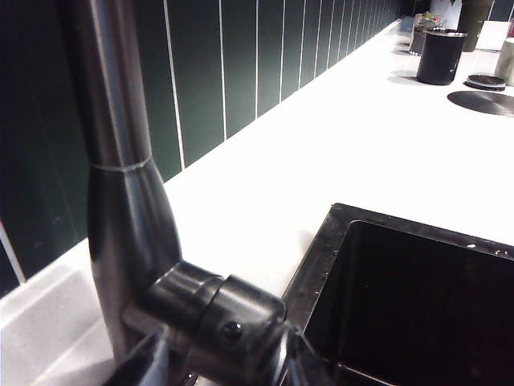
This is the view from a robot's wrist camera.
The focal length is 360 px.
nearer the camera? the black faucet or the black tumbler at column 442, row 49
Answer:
The black faucet
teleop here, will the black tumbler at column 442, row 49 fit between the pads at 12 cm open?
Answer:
Yes
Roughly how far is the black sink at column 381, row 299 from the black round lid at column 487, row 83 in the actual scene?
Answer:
66.3 cm
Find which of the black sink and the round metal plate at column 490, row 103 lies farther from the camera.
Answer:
The round metal plate
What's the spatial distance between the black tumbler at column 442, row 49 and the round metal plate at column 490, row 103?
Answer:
16.1 cm
